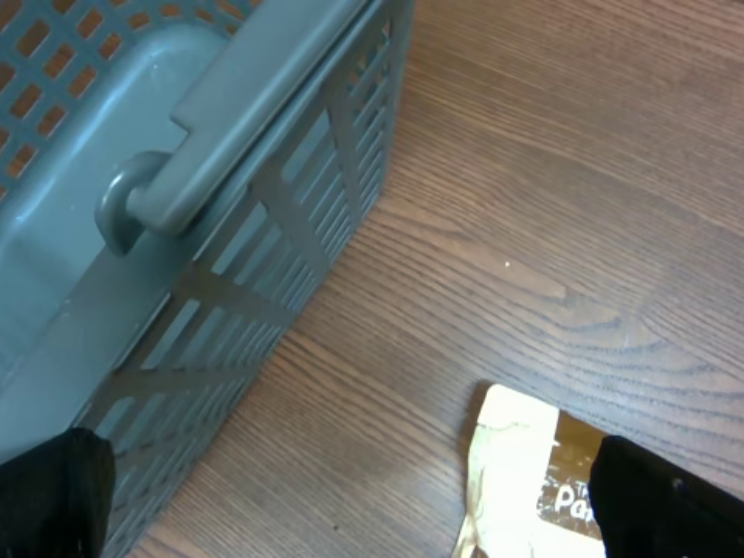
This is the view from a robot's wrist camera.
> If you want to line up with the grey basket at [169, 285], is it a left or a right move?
left
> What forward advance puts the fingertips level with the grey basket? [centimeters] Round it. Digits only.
3
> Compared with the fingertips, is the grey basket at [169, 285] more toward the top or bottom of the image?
top
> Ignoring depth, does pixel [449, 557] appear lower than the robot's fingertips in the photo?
yes
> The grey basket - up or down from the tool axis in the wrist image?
up
